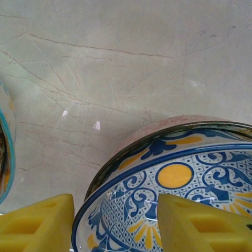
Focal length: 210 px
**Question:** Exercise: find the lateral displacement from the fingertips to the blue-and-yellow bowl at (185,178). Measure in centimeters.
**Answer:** About 4.7 cm right, I think.

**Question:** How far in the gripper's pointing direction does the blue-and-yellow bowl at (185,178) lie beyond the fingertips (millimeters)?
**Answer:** About 40 mm, forward only.

